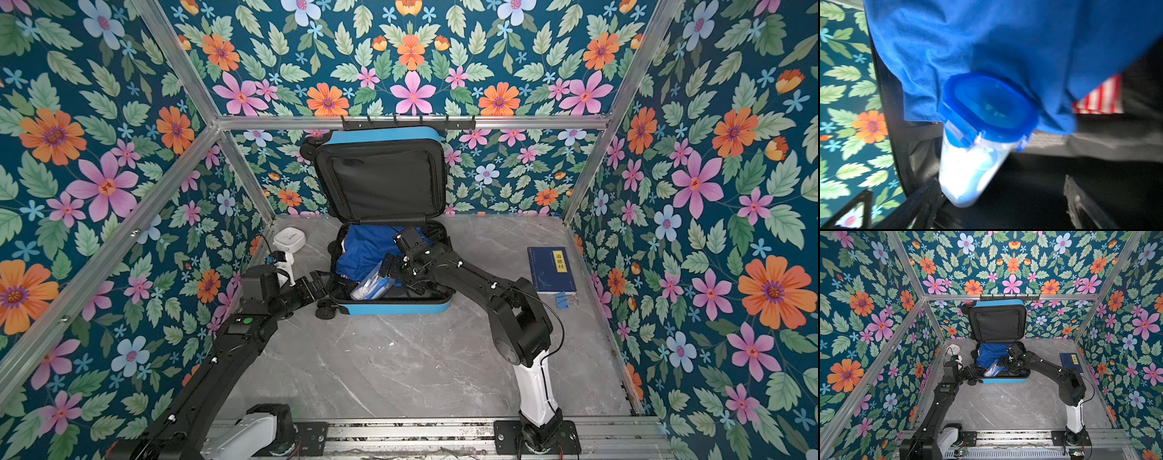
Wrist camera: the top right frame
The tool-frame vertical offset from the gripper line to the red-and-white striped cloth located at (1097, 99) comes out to 47 millimeters up.
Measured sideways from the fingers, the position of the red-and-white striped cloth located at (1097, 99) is 84 millimeters to the right.
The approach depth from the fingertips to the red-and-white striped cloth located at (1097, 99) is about 39 millimeters.
